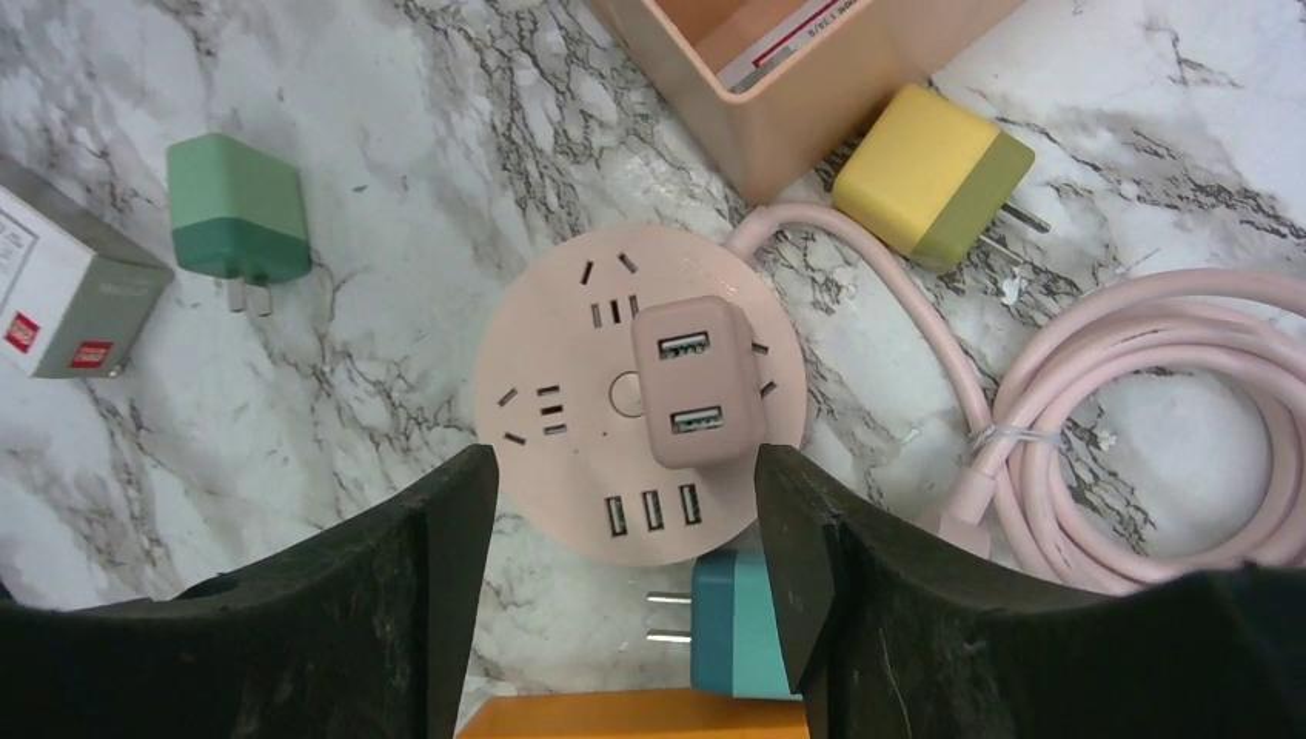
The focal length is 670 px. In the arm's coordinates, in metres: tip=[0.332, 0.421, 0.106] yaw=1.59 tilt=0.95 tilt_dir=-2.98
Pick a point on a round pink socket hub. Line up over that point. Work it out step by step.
Round pink socket hub: at (632, 511)
Going straight down, the gripper lands at: (640, 452)
Offset right in the picture ~ -0.013 m
Offset up in the picture ~ -0.021 m
Picture right, in the arm's axes = (cos(yaw), sin(yaw)) = (cos(1.59), sin(1.59)) = (-0.019, 1.000)
Picture up, in the arm's axes = (-sin(yaw), cos(yaw)) = (-1.000, -0.019)
Move = offset right * picture right + offset up * picture up = -0.013 * (-0.019, 1.000) + (-0.021) * (-1.000, -0.019) = (0.021, -0.013) m
Goal = tip + move = (0.332, 0.421) + (0.021, -0.013) = (0.353, 0.408) m
Length of the move = sqrt(0.021**2 + (-0.013)**2) = 0.025 m
Lined up already (within 0.02 m)? 0.025 >= 0.02, so no
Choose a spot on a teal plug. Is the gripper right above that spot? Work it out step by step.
Teal plug: at (736, 661)
Going straight down, the gripper lands at: (640, 452)
Offset right in the picture ~ 0.019 m
Offset up in the picture ~ -0.066 m
Picture right, in the arm's axes = (cos(yaw), sin(yaw)) = (cos(1.59), sin(1.59)) = (-0.019, 1.000)
Picture up, in the arm's axes = (-sin(yaw), cos(yaw)) = (-1.000, -0.019)
Move = offset right * picture right + offset up * picture up = 0.019 * (-0.019, 1.000) + (-0.066) * (-1.000, -0.019) = (0.066, 0.020) m
Goal = tip + move = (0.332, 0.421) + (0.066, 0.020) = (0.398, 0.441) m
Length of the move = sqrt(0.066**2 + 0.020**2) = 0.069 m
Lined up (within 0.02 m)? 0.069 >= 0.02, so no
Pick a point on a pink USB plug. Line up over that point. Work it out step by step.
Pink USB plug: at (692, 334)
Going straight down, the gripper lands at: (640, 452)
Offset right in the picture ~ 0.013 m
Offset up in the picture ~ 0.028 m
Picture right, in the arm's axes = (cos(yaw), sin(yaw)) = (cos(1.59), sin(1.59)) = (-0.019, 1.000)
Picture up, in the arm's axes = (-sin(yaw), cos(yaw)) = (-1.000, -0.019)
Move = offset right * picture right + offset up * picture up = 0.013 * (-0.019, 1.000) + 0.028 * (-1.000, -0.019) = (-0.028, 0.012) m
Goal = tip + move = (0.332, 0.421) + (-0.028, 0.012) = (0.304, 0.433) m
Length of the move = sqrt((-0.028)**2 + 0.012**2) = 0.030 m
Lined up already (within 0.02 m)? 0.030 >= 0.02, so no
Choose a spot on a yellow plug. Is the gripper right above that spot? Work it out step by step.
Yellow plug: at (937, 168)
Going straight down, the gripper lands at: (640, 452)
Offset right in the picture ~ 0.080 m
Offset up in the picture ~ 0.080 m
Picture right, in the arm's axes = (cos(yaw), sin(yaw)) = (cos(1.59), sin(1.59)) = (-0.019, 1.000)
Picture up, in the arm's axes = (-sin(yaw), cos(yaw)) = (-1.000, -0.019)
Move = offset right * picture right + offset up * picture up = 0.080 * (-0.019, 1.000) + 0.080 * (-1.000, -0.019) = (-0.082, 0.078) m
Goal = tip + move = (0.332, 0.421) + (-0.082, 0.078) = (0.250, 0.499) m
Length of the move = sqrt((-0.082)**2 + 0.078**2) = 0.113 m
Lined up (within 0.02 m)? 0.113 >= 0.02, so no
